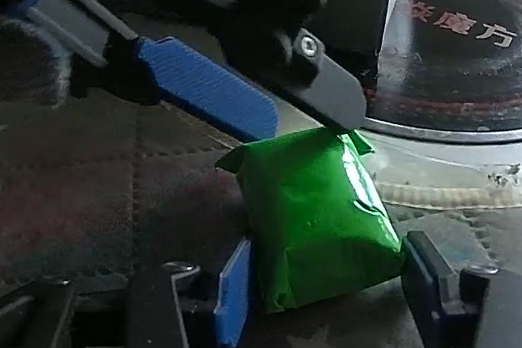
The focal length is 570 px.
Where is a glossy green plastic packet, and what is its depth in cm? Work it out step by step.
Location: (326, 237)
Edge pixels: (254, 232), (377, 193)
Apparent span = √((377 − 254)² + (232 − 193)²) = 129 px
True span ≈ 3.2 cm
Depth = focal length × true span ÷ apparent span = 570 × 3.2 ÷ 129 = 14.1 cm
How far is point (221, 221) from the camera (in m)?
0.182
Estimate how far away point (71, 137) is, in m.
0.210
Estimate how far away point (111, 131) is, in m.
0.215
